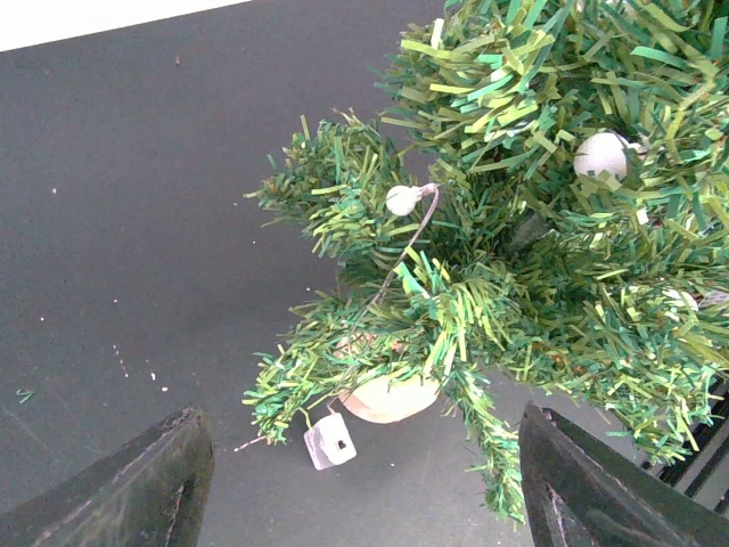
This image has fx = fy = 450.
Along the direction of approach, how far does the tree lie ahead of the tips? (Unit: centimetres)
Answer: 8.3 cm
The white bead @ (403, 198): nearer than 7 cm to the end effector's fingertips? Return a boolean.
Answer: false
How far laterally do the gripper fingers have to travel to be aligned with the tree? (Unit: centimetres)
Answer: right 8.0 cm
